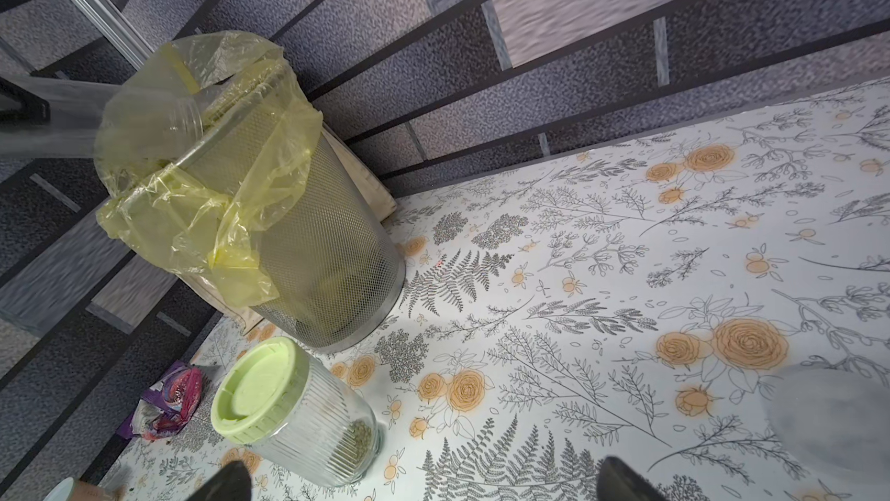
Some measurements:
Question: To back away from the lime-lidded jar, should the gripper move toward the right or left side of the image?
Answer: Right.

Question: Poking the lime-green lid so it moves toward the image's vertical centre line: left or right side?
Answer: Left.

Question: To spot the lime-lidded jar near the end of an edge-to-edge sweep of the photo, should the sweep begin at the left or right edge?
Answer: Right.

